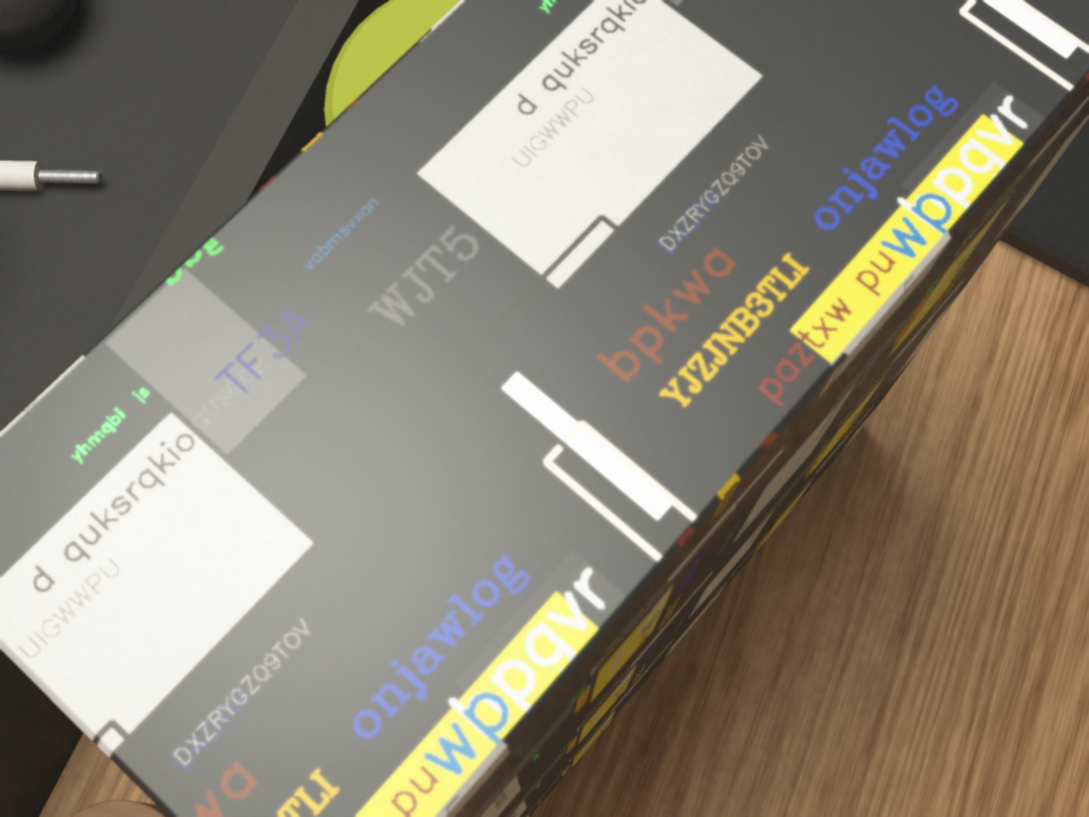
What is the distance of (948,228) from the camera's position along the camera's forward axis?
0.508 feet

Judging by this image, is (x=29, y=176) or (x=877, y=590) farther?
(x=29, y=176)

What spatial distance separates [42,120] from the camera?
1.340 ft

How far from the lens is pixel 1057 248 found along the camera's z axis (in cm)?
38.8

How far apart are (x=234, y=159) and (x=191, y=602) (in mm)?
202

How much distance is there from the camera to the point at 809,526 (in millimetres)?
372

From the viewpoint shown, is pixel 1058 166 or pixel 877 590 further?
pixel 1058 166

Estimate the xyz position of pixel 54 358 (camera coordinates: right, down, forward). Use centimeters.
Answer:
(-13.9, -1.4, 38.4)

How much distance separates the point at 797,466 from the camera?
22.9 cm

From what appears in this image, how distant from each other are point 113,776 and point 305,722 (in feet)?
0.783

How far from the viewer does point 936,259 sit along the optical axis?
16.0 cm

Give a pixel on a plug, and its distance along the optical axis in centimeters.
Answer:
(38,176), 39.6 centimeters

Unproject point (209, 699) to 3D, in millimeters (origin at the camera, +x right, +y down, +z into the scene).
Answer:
(-34, 30, 138)

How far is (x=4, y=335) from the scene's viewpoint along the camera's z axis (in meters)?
0.386

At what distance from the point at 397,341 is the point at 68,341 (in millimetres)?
264

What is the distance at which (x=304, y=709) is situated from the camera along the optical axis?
0.452 feet

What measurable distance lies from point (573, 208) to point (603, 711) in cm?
14.1

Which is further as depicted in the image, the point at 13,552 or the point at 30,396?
the point at 30,396
